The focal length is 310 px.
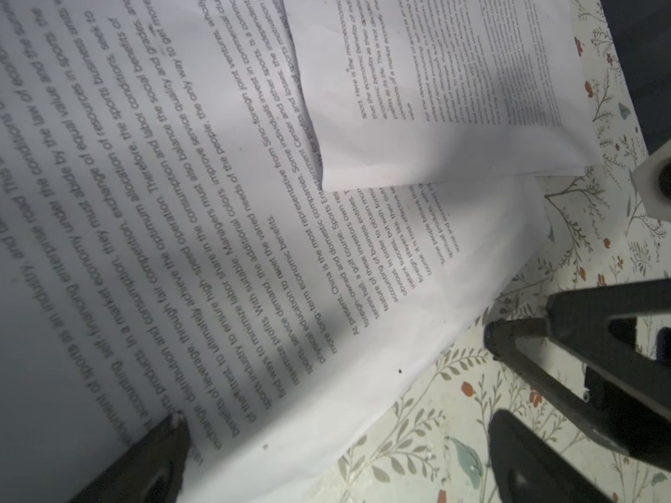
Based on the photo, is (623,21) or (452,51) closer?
(452,51)

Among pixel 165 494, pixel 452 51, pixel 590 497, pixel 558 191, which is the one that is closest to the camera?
pixel 590 497

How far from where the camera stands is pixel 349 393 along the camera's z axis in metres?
0.127

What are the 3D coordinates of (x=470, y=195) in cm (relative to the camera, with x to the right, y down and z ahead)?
(8.0, -3.1, 18.2)

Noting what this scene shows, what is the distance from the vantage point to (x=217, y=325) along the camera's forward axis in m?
0.106

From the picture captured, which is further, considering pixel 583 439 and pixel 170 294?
pixel 583 439

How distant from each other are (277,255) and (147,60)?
0.077 meters

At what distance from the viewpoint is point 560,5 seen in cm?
28.2

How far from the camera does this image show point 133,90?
10.3 cm

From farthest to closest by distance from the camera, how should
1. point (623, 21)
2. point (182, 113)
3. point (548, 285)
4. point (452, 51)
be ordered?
point (623, 21) → point (548, 285) → point (452, 51) → point (182, 113)

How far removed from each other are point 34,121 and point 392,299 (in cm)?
13.9

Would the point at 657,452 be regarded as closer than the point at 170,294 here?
No

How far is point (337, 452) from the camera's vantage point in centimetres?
12.2

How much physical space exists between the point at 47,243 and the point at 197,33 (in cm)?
8.5

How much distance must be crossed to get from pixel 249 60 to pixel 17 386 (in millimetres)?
123

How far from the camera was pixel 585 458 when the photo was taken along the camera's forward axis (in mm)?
207

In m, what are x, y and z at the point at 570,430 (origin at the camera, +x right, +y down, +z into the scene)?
(0.157, 0.112, 0.202)

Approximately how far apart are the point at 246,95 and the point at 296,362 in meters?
0.099

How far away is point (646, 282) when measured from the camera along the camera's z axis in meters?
0.097

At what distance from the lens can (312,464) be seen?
0.116m

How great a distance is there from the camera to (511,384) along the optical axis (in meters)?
0.179

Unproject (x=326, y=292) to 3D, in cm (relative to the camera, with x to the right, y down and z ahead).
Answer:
(-0.3, 1.6, 12.8)

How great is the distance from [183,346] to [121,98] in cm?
7.9
